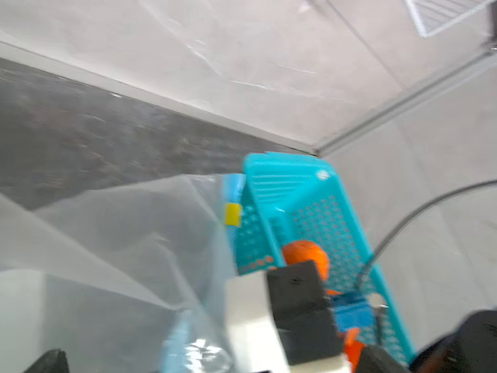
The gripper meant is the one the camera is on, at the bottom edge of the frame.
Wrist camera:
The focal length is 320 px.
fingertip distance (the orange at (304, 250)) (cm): 37
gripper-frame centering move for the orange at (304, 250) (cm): right 13; down 18
